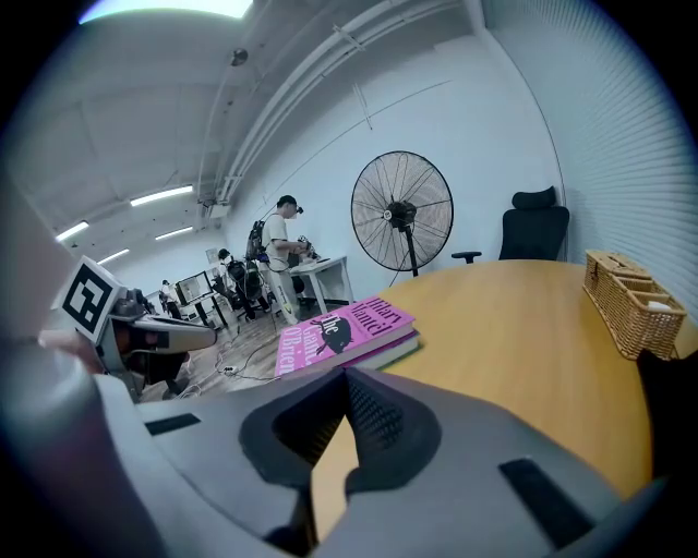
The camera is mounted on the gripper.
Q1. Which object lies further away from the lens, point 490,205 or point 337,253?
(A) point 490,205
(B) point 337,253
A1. (B)

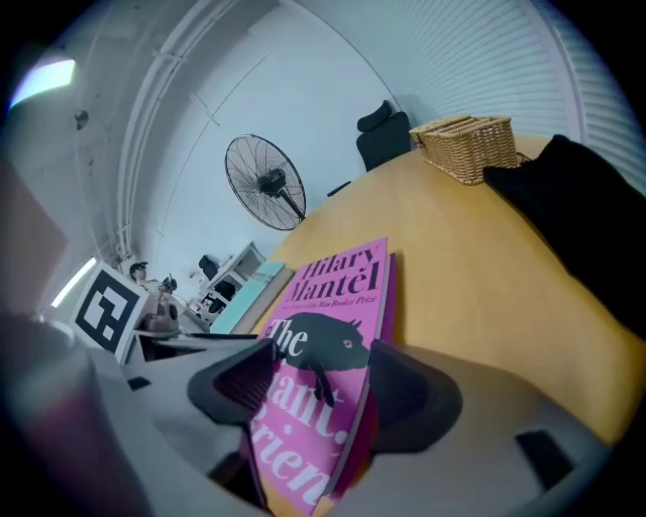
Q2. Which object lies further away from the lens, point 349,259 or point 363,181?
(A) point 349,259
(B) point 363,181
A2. (B)

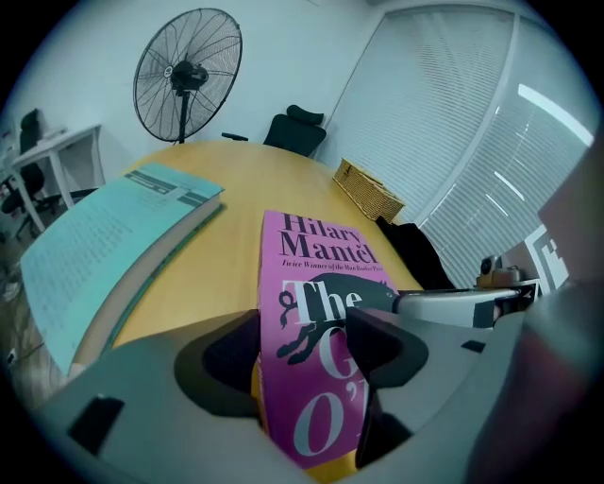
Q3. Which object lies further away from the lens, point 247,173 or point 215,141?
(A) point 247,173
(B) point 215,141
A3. (B)

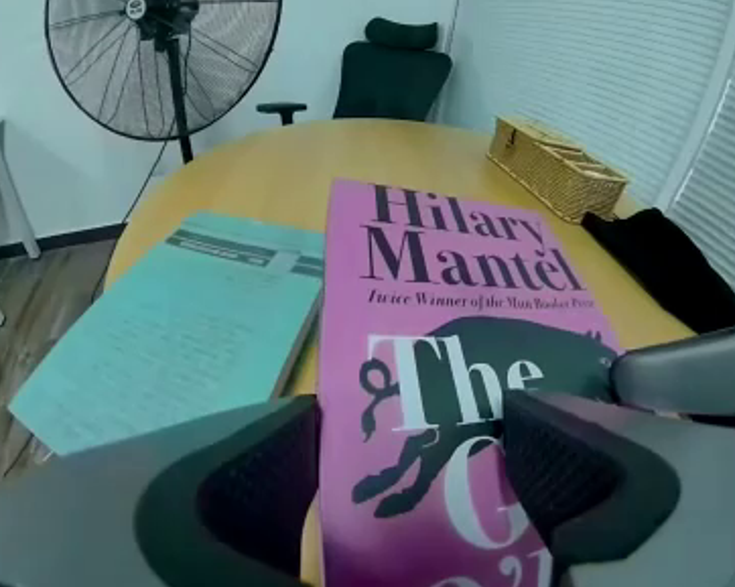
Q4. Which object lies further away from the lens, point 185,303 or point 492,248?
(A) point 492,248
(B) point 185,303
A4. (B)

